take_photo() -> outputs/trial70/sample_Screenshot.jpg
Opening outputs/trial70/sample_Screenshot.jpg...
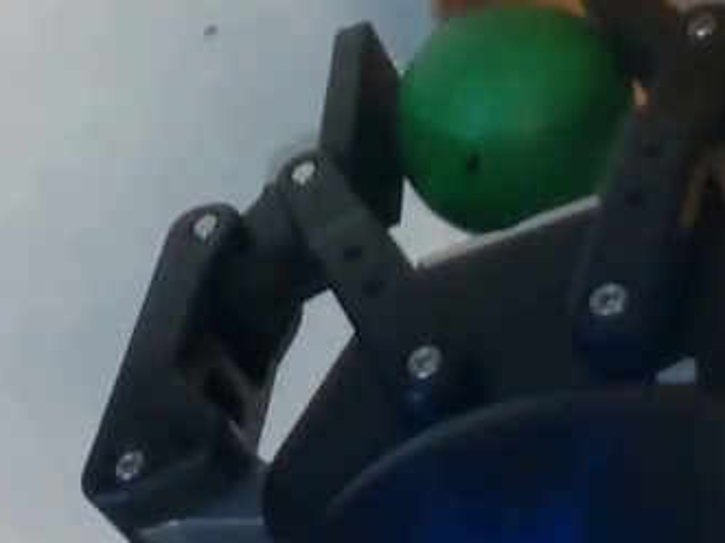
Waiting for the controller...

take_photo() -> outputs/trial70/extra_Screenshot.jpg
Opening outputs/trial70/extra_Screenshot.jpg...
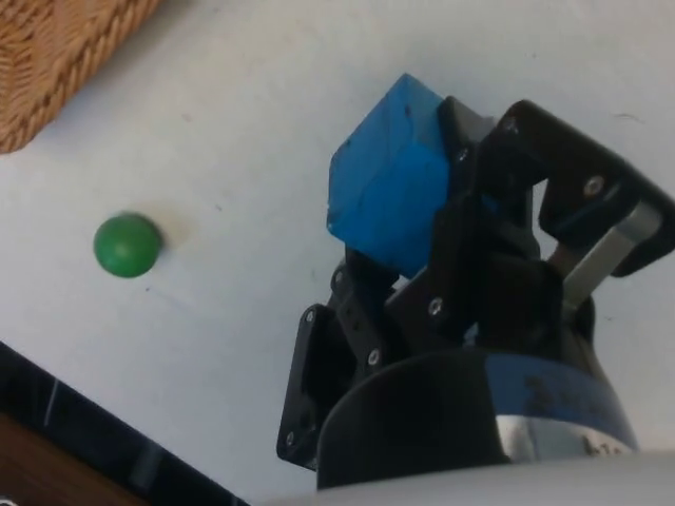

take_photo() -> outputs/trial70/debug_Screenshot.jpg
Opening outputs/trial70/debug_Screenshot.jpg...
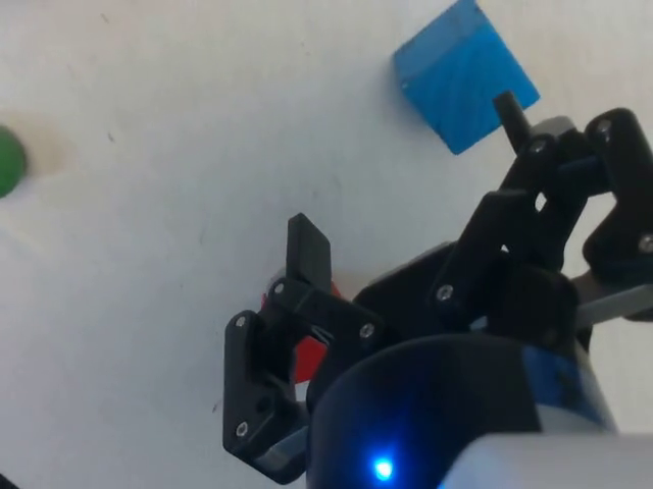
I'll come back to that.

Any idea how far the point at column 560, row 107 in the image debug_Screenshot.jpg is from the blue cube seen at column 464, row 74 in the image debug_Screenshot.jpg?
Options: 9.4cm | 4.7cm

9.4cm

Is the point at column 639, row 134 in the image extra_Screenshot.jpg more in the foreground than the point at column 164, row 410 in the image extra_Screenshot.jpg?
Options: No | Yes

Yes

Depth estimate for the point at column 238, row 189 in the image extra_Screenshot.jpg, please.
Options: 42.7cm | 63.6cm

42.7cm

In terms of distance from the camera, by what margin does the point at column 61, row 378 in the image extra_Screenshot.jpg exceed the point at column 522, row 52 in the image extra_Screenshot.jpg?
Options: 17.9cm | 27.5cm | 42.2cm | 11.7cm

27.5cm

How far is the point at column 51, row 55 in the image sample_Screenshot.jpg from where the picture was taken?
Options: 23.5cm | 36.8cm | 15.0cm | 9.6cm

36.8cm

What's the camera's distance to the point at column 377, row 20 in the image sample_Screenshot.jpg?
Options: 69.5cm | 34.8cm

34.8cm

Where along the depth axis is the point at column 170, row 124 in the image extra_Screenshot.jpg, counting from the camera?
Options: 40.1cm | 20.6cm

40.1cm

